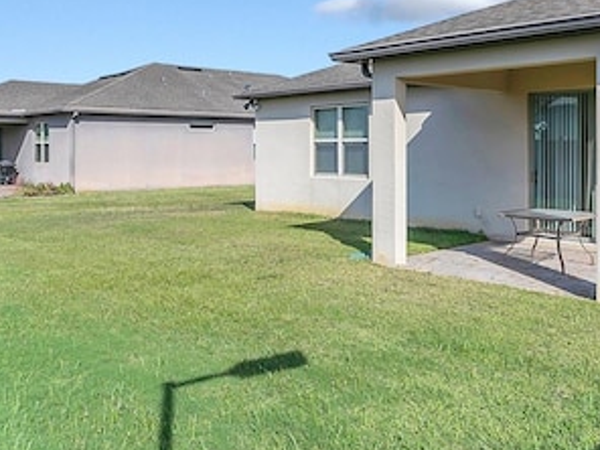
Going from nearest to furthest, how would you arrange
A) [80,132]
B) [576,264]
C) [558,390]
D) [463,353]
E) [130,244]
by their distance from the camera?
[558,390]
[463,353]
[576,264]
[130,244]
[80,132]

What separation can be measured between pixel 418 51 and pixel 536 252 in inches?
143

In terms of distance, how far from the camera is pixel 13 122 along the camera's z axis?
85.6ft

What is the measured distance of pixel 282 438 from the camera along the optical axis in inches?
144

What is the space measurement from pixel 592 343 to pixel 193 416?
315cm

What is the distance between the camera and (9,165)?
89.9 ft

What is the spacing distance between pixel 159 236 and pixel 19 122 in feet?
55.8

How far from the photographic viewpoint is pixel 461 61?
7412 mm

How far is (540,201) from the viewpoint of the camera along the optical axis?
32.2 ft

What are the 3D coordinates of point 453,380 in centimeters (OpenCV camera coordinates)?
(107, 106, 440)

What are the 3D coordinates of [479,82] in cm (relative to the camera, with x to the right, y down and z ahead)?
(277, -220, 931)

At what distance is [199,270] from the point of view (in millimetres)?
8645

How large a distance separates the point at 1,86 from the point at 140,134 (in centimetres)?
1121

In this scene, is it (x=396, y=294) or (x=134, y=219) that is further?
(x=134, y=219)

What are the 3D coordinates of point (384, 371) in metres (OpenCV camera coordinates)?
(0.62, 1.04, 4.61)

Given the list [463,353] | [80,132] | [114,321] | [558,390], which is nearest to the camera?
[558,390]

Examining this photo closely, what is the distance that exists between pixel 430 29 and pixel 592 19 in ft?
8.81

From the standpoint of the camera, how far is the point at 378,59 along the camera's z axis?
8.25m

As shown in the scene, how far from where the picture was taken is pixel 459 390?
13.8ft

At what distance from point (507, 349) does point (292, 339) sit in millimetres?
1763

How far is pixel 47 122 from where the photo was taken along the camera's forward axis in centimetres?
2488

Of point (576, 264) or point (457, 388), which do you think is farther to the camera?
point (576, 264)

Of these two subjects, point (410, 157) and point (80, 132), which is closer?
point (410, 157)
